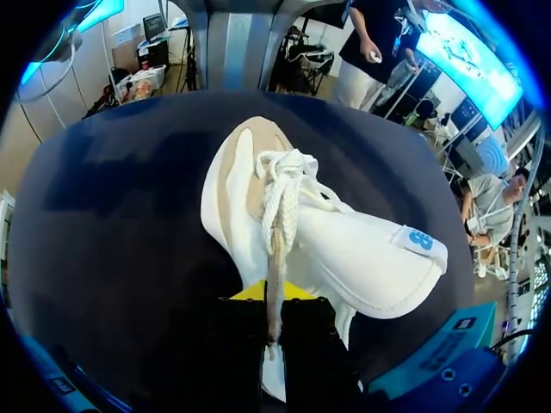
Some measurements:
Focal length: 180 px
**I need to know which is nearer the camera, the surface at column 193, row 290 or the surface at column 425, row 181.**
The surface at column 193, row 290

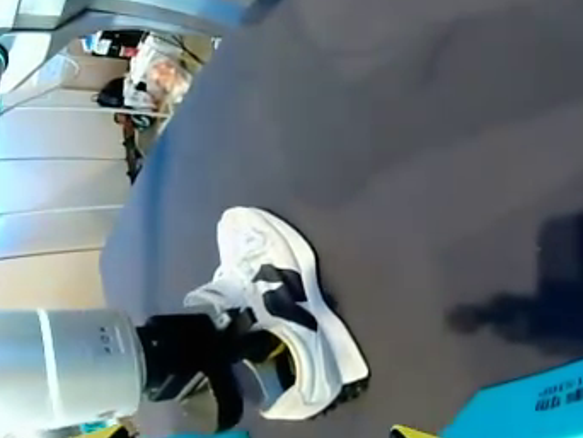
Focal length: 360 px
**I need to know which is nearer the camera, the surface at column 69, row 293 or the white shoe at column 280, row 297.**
The white shoe at column 280, row 297

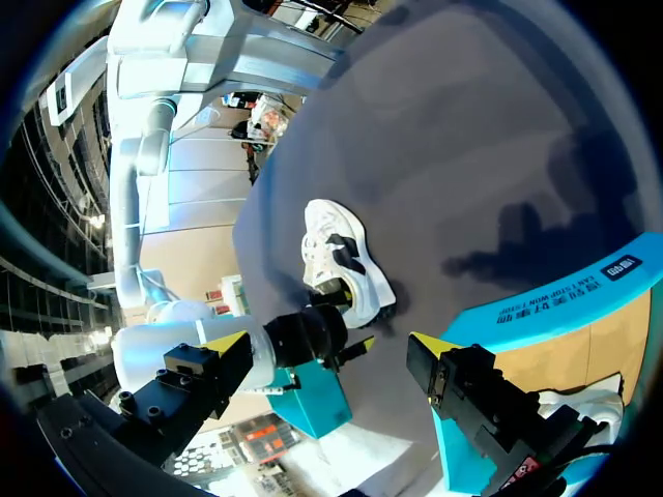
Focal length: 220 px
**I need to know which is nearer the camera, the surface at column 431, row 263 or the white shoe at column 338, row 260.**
The surface at column 431, row 263

